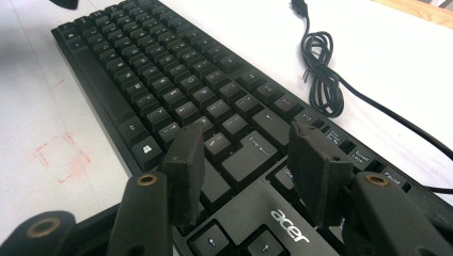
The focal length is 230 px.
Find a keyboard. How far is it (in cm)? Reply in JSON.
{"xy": [163, 79], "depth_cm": 19.3}
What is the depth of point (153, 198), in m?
0.06
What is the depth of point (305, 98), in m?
0.20
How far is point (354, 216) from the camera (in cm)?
6.8
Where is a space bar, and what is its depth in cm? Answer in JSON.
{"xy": [119, 109], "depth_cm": 17.9}
